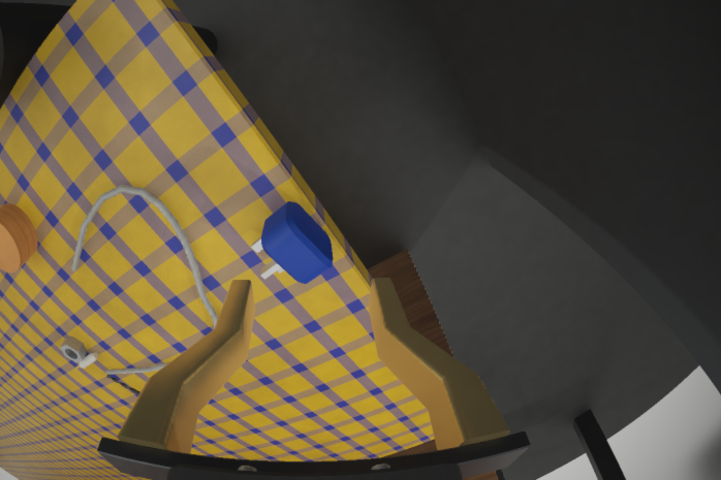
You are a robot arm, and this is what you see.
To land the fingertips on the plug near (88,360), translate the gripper 24 cm to the left, 17 cm down and 7 cm forward.
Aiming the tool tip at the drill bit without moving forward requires 22 cm to the left and 22 cm down.
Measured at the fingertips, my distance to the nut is 30 cm.
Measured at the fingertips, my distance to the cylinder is 25 cm.
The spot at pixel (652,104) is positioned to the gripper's right.
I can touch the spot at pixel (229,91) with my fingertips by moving 5 cm to the left, 8 cm up and 9 cm forward.
